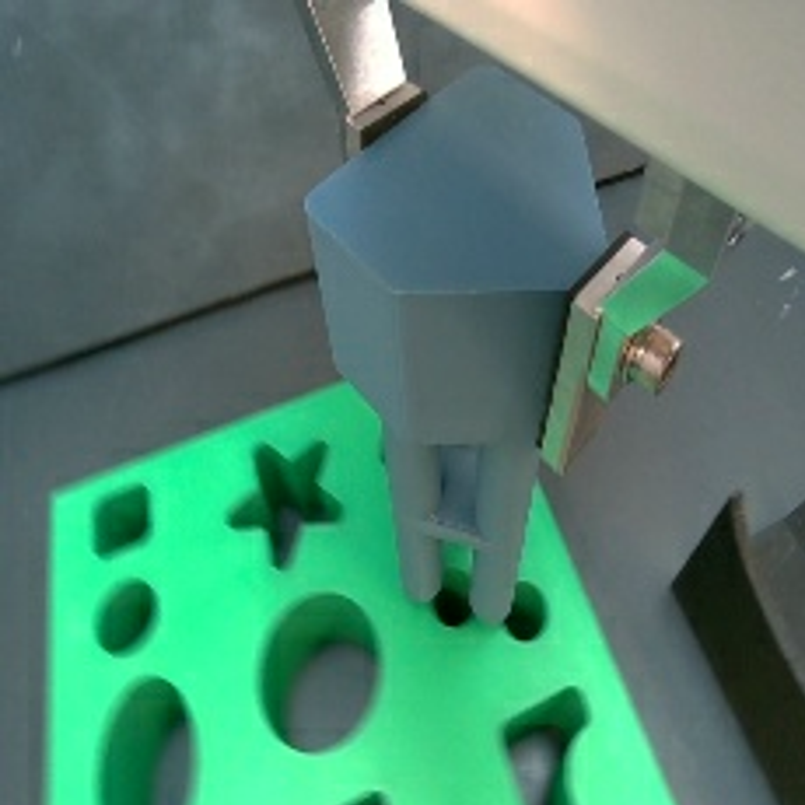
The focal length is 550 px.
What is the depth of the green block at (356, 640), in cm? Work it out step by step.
Actual span ≈ 24.6 cm
Edge pixels: (50, 640), (600, 640)
Span in the image = 600 - 50 = 550 px
Distance from the camera = focal length * actual span / span in the image = 550 * 24.6 / 550 = 24.6 cm
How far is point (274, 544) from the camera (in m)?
0.311
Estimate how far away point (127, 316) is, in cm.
37.8
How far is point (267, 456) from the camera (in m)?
0.293
